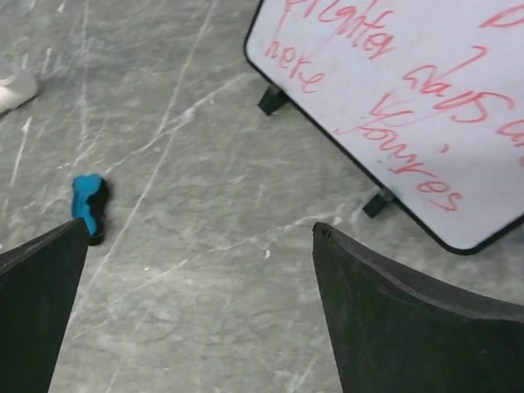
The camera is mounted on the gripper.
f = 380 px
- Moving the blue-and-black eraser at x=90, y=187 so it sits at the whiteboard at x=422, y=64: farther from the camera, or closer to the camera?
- Closer
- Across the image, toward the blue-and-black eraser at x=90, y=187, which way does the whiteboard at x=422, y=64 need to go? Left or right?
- Left
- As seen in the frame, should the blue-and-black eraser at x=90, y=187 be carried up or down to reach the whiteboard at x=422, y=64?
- Up
